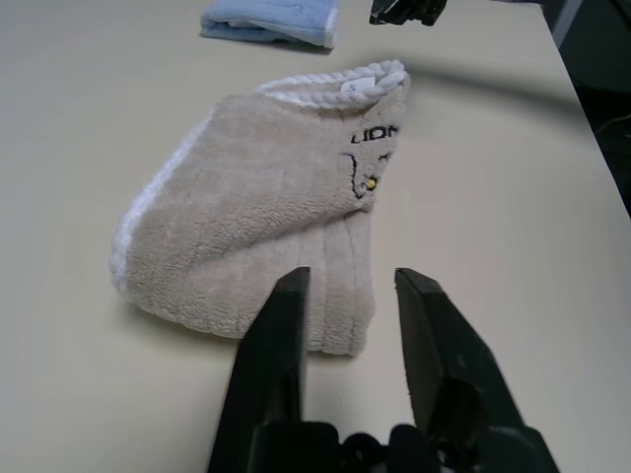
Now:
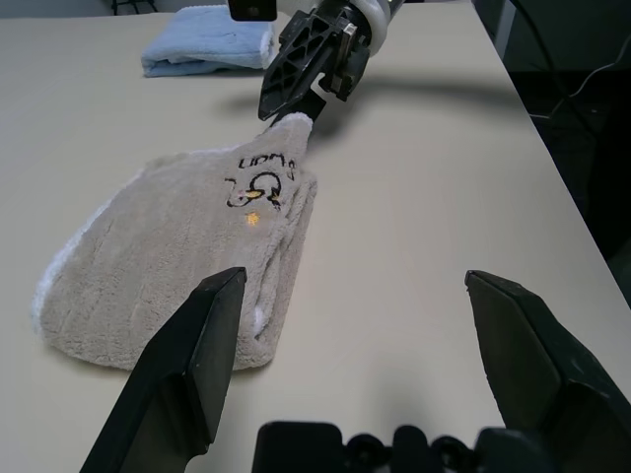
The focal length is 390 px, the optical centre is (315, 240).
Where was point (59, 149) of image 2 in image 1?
[113, 99]
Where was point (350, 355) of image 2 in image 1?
[392, 364]
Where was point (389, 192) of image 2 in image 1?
[446, 200]
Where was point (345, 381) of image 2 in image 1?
[385, 391]
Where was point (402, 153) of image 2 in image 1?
[462, 160]
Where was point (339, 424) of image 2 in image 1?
[375, 433]
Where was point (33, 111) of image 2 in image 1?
[89, 56]
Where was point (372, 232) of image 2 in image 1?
[424, 239]
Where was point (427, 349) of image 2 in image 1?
hidden
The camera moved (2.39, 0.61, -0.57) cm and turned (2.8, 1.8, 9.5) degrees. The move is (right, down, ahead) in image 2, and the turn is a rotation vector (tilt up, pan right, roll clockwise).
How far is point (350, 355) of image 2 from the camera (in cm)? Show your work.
In image 1: (392, 364)
Lens distortion: small
Corrected for the turn = (392, 364) rotated by (-2.8, -1.8, -9.5) degrees = (402, 371)
Shift in x = 402 - 350 = 52 px
Pixels from centre = 402 - 315 = 87 px
Depth = (focal length * move right - pixels from centre * move ahead) / shift = (390 * 2.39 - 87 * (-0.57)) / 52 = (932.1 - (-49.59)) / 52 = 981.69 / 52 = 18.9 cm
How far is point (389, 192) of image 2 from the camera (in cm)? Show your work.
In image 1: (446, 200)
Lens distortion: small
Corrected for the turn = (446, 200) rotated by (-2.8, -1.8, -9.5) degrees = (425, 200)
Shift in x = 425 - 389 = 36 px
Pixels from centre = 425 - 315 = 110 px
Depth = (focal length * move right - pixels from centre * move ahead) / shift = (390 * 2.39 - 110 * (-0.57)) / 36 = (932.1 - (-62.7)) / 36 = 994.8 / 36 = 27.6 cm
